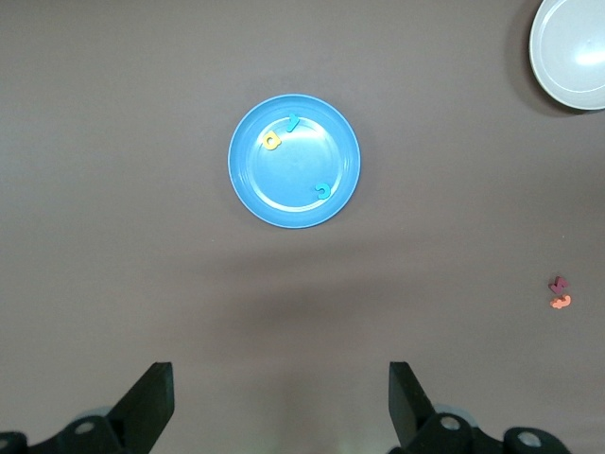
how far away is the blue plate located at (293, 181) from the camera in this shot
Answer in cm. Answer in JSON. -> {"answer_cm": 56.9}
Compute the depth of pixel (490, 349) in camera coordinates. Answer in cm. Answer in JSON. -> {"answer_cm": 62.6}
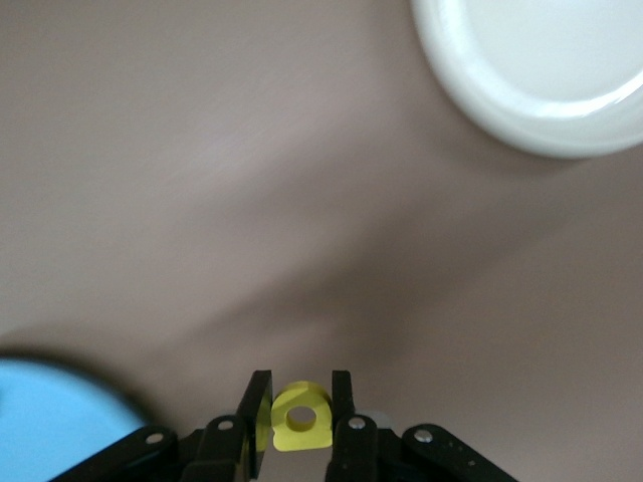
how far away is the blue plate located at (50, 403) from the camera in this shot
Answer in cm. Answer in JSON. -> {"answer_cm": 25.7}
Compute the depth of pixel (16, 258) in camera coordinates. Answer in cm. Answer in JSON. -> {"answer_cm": 24.0}
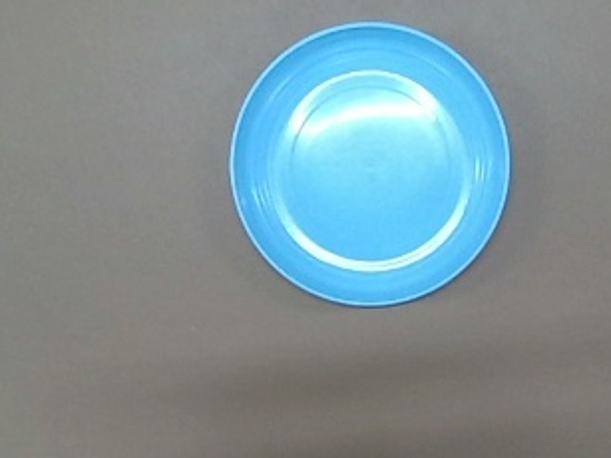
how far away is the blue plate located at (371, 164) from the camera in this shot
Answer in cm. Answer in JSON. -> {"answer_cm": 56.8}
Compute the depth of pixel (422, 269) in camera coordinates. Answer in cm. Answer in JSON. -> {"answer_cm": 56.2}
